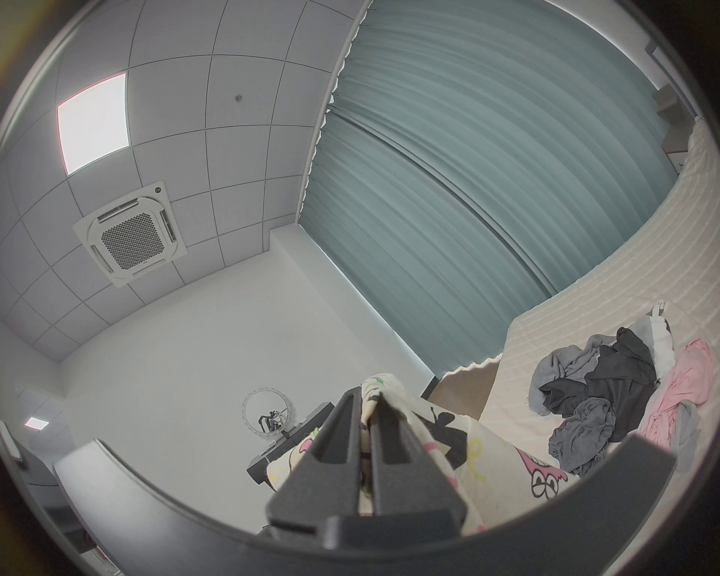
depth check: point x=335, y=359 beyond point x=240, y=450?
Answer: Yes.
Checking: how far is point x=474, y=142 from my camera right now? Round it. Answer in a sentence.
Answer: It's roughly 97 cm from the lens.
Kindly provide the distance between point x=503, y=284 and point x=240, y=450. Round it. Answer in a sentence.
Answer: My estimate is 279 cm.
Which one is farther, camera-wise: point x=503, y=284 or point x=374, y=330? Answer in a sentence.
Answer: The farther one is point x=374, y=330.
Depth to point x=248, y=336, please. Round it. Answer in a sentence.
Answer: That's 205 cm.
How far does point x=335, y=359 sit from point x=474, y=142? Round it. Tell me briefly.
Answer: Roughly 248 cm in a straight line.
Distance from camera to point x=365, y=204: does it exceed 450 cm?
Answer: No.
